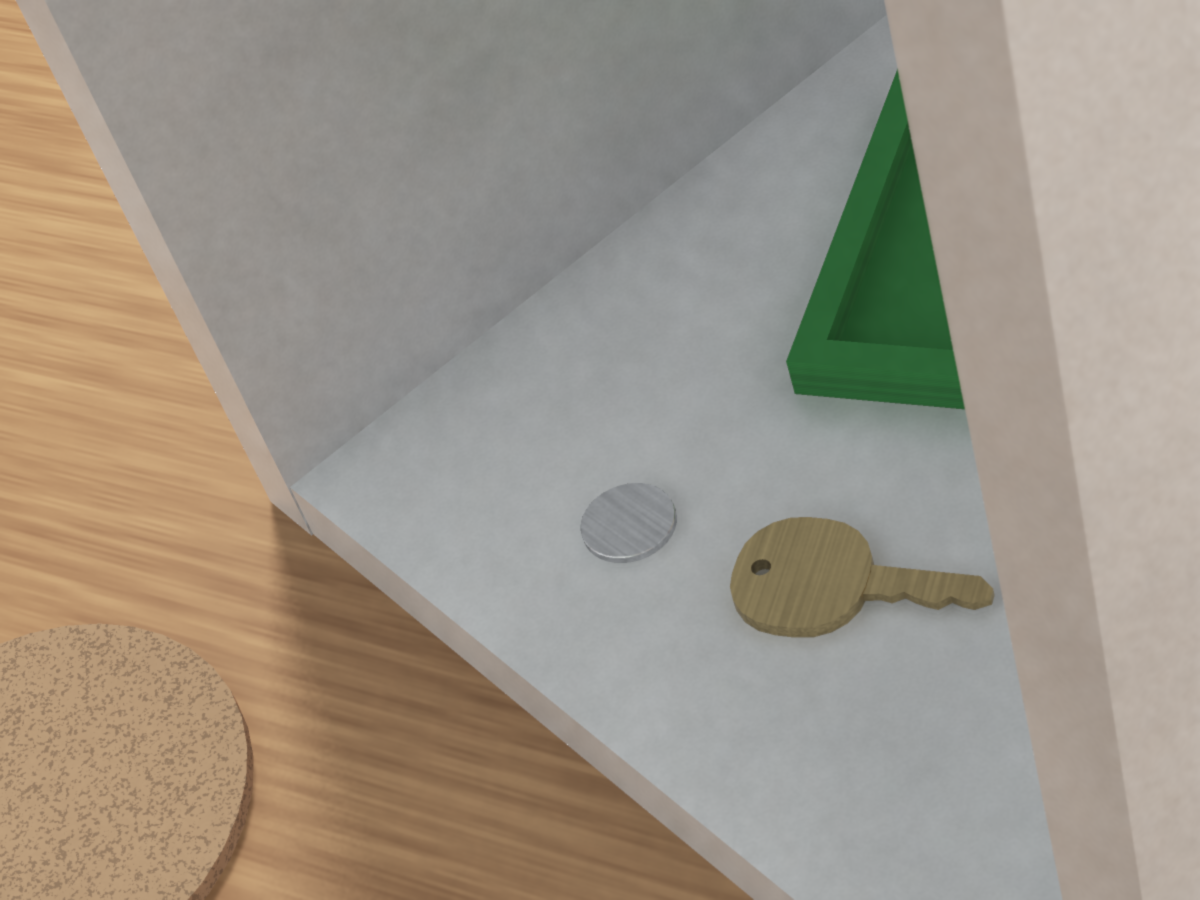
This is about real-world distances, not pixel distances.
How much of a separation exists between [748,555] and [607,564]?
0.098 ft

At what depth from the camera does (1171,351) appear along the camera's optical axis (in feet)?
0.883

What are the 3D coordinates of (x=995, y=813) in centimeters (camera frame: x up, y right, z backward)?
(-6.4, 7.0, -45.6)

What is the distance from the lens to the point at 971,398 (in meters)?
0.275

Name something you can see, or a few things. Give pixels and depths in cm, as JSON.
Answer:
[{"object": "key", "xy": [831, 579], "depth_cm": 49.5}]

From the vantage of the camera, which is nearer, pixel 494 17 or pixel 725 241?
pixel 494 17

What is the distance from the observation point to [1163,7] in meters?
0.239

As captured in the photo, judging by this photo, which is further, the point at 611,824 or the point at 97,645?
the point at 97,645

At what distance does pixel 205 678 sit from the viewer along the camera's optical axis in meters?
0.537

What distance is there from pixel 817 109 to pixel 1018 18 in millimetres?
369

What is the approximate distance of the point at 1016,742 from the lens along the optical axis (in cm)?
46.5

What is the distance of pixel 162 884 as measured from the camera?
19.84 inches

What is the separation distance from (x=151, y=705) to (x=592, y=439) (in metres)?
0.107

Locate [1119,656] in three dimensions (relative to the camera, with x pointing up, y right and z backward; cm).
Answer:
(-2.4, 5.9, -29.3)

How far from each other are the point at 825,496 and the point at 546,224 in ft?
0.318

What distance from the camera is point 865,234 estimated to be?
546 millimetres

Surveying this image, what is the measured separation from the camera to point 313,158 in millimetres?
513

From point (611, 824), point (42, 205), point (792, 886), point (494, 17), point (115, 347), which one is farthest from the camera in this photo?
point (42, 205)
